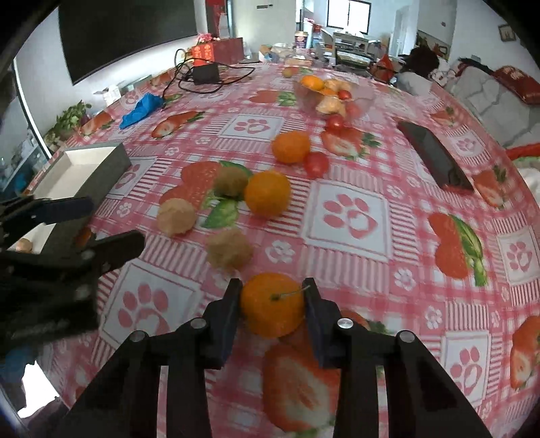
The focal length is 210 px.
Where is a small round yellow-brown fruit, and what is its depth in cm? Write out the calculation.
Position in the image: (231, 180)
Endpoints: (228, 196), (232, 166)
Apparent span = sqrt((232 - 228)^2 + (196 - 166)^2) = 30 px
Actual span ≈ 2.5 cm
Distance from the camera = focal length * actual span / apparent span = 210 * 2.5 / 30 = 17.5 cm
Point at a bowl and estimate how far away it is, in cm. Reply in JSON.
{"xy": [362, 93], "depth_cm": 25.5}
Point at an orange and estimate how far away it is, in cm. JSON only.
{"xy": [270, 318], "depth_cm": 9.6}
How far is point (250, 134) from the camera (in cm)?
23.4
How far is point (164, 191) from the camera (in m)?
0.18
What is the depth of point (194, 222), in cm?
15.1
